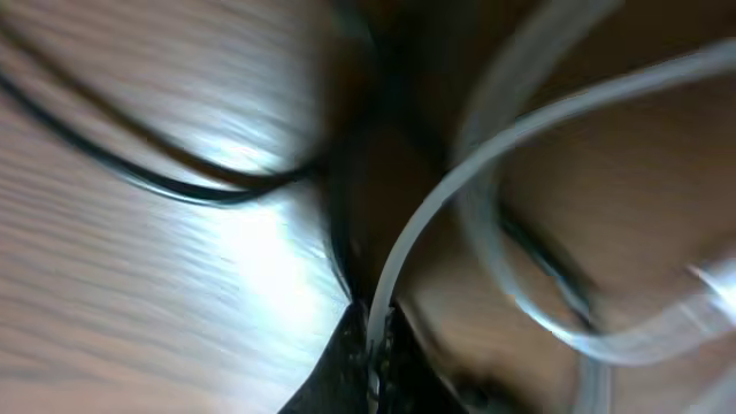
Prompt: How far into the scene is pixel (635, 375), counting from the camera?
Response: 11.5 cm

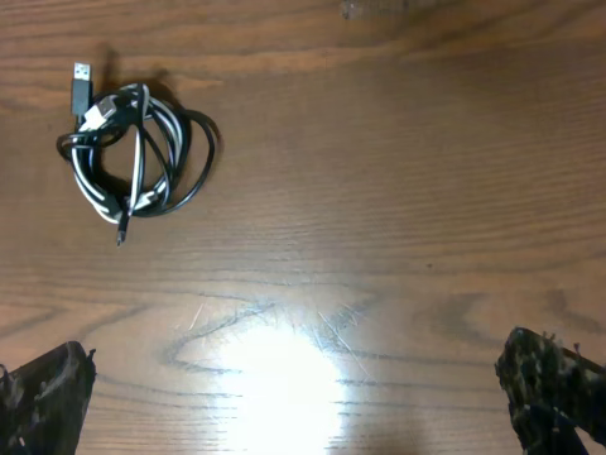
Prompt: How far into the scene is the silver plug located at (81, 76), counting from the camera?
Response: 30.4 cm

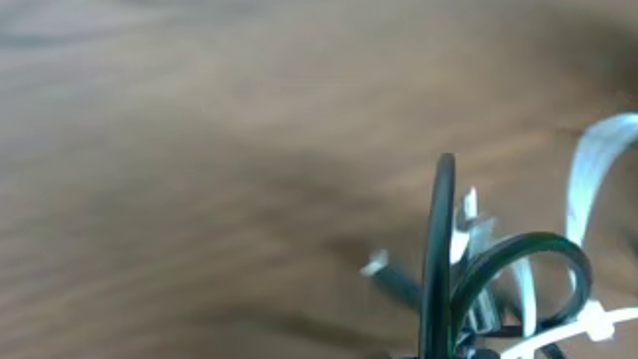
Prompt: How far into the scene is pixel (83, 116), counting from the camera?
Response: 41.0 cm

